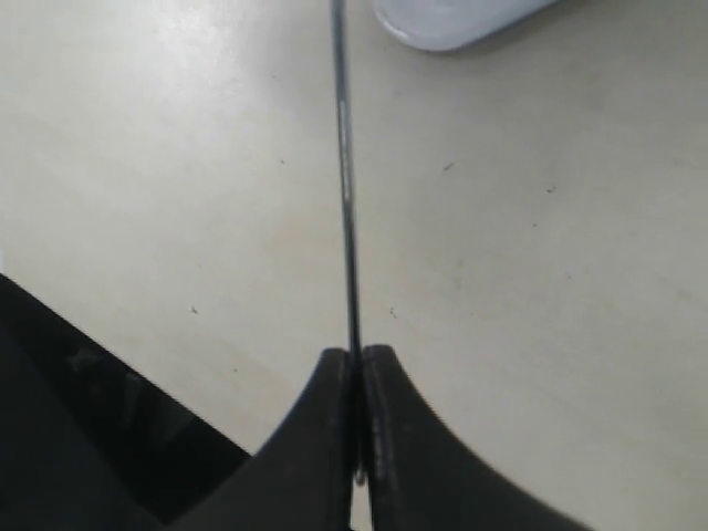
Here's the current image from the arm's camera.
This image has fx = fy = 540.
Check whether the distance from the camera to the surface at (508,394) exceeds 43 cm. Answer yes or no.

no

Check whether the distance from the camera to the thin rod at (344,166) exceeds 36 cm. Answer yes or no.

no

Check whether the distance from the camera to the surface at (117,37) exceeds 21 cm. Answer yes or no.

yes

